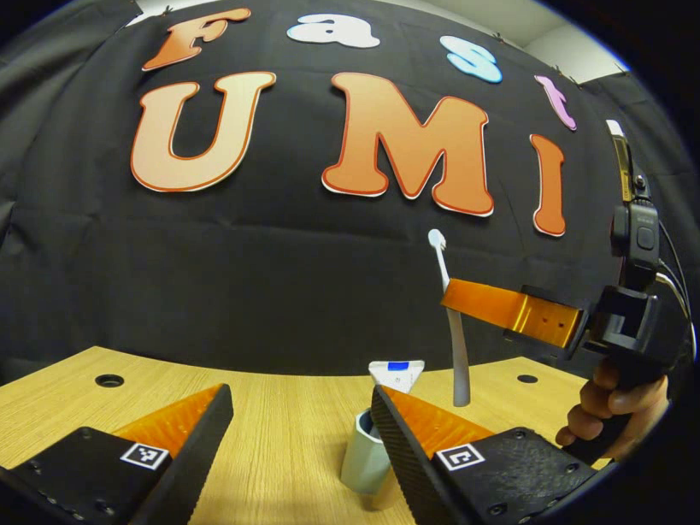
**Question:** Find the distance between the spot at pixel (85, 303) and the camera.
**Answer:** about 15.4 inches

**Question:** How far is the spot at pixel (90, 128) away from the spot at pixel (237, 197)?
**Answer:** about 17.9 inches

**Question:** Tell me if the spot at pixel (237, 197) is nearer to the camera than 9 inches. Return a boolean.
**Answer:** false

